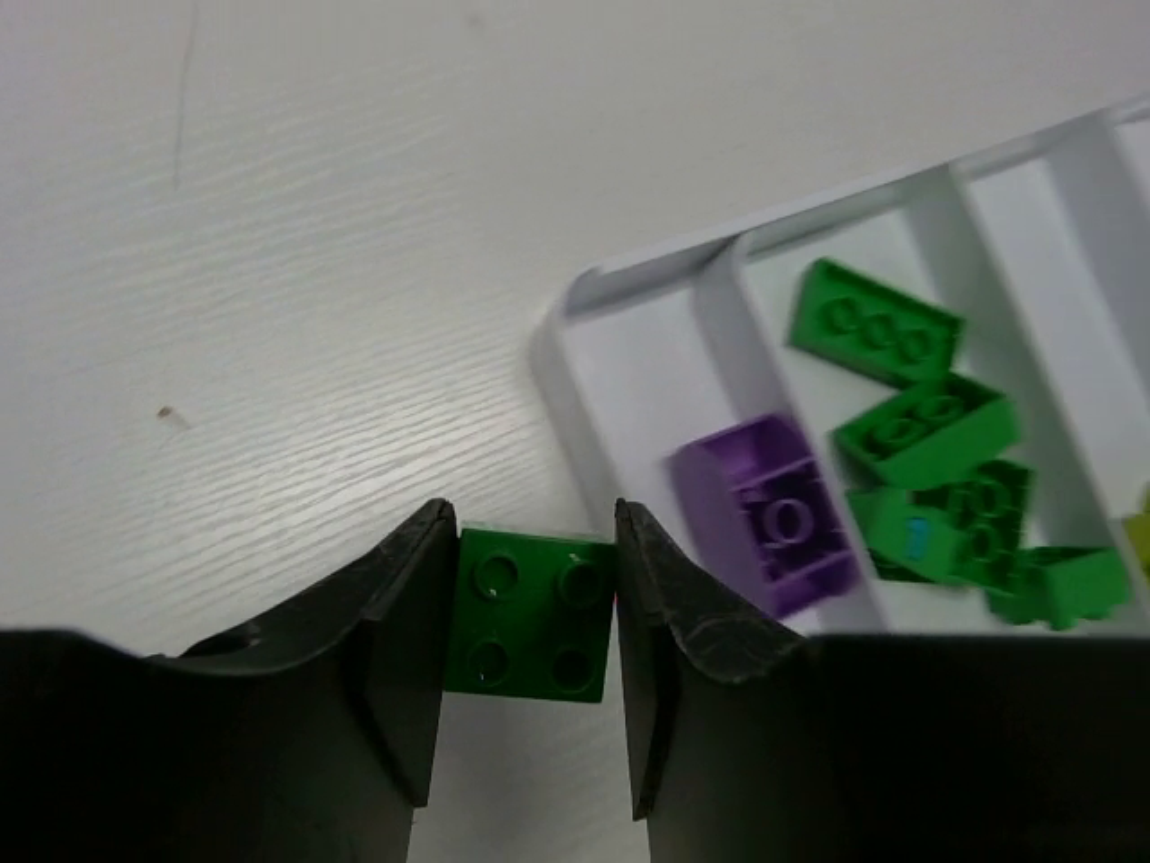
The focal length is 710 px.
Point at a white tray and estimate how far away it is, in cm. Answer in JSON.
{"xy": [660, 351], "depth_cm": 25.1}
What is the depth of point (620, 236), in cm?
25.6
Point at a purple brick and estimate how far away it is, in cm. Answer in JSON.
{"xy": [768, 538], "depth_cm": 20.9}
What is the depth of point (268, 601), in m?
0.215
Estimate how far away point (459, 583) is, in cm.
13.6
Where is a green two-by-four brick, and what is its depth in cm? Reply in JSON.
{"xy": [856, 322], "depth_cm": 25.5}
